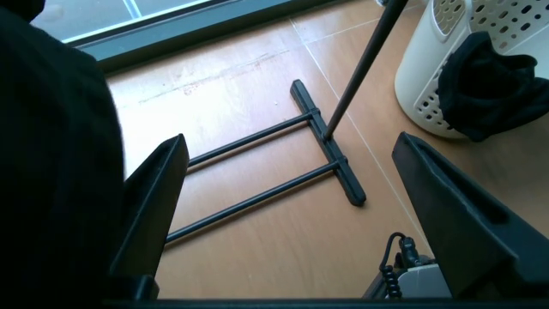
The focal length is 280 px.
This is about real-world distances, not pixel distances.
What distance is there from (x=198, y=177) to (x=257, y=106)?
0.793 feet

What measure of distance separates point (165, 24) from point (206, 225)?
1.809ft

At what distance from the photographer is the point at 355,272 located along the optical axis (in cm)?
61.7

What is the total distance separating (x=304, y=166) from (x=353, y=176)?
0.121 meters

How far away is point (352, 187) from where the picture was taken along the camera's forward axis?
0.663 m

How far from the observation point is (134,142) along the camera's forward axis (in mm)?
710

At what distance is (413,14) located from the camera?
91.4cm

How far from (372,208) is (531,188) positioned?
0.440 meters

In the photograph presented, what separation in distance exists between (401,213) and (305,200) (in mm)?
230

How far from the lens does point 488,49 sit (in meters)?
0.476

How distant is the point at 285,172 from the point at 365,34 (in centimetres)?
51.3

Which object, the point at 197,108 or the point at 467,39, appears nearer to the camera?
the point at 467,39

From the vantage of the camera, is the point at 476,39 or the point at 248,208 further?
the point at 248,208

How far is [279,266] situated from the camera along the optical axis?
0.615 m

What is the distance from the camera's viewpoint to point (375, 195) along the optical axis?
0.679 metres

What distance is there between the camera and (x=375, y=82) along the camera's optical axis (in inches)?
31.51

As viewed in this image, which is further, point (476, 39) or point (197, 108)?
point (197, 108)

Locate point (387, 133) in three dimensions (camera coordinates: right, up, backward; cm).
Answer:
(30.6, 5.5, -74.1)

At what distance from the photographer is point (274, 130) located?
71.3 centimetres

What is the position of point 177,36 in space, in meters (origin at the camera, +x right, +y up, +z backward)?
(-0.257, 0.319, -0.756)

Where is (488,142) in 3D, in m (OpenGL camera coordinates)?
(0.598, 0.031, -0.765)
